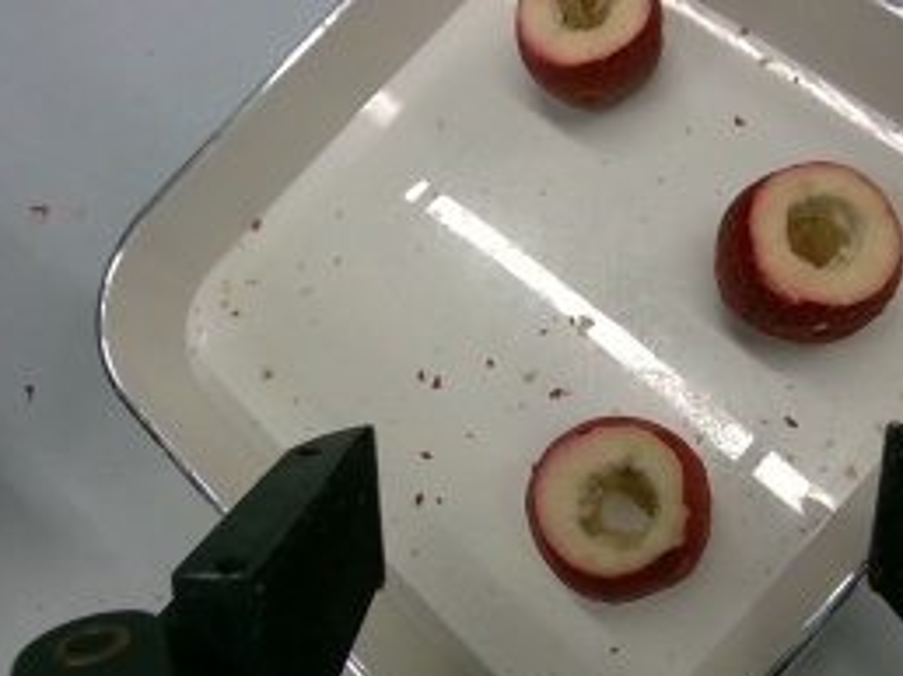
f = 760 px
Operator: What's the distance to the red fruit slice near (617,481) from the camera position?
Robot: roughly 127 mm
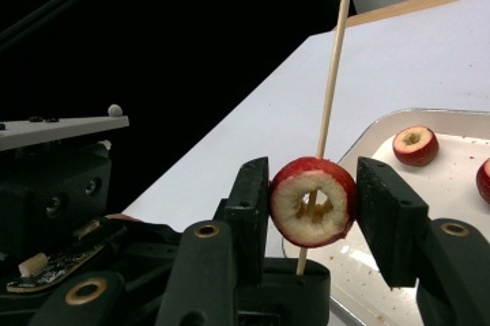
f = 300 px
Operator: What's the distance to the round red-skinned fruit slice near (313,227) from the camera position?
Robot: roughly 81 mm
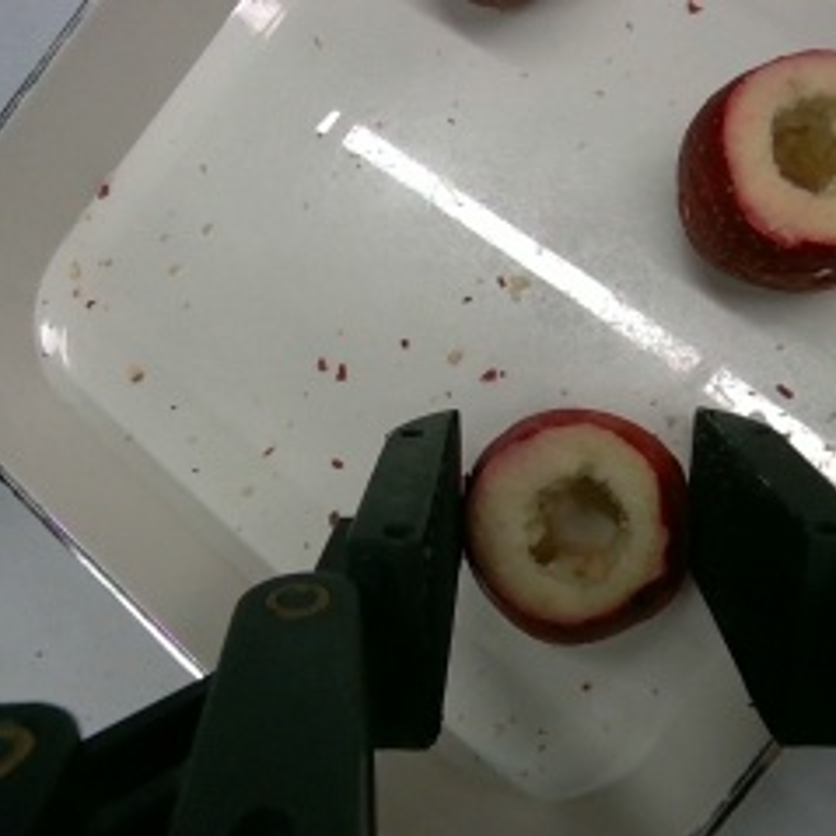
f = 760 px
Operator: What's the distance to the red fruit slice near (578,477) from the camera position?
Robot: roughly 83 mm
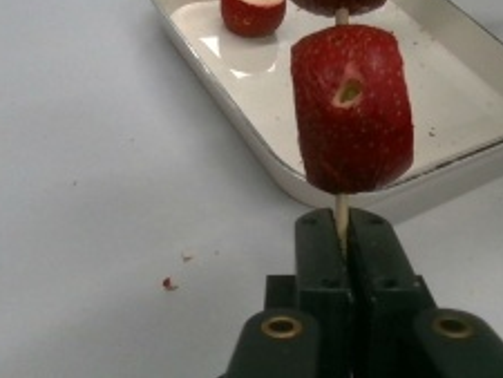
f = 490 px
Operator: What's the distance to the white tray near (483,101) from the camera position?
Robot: roughly 232 mm
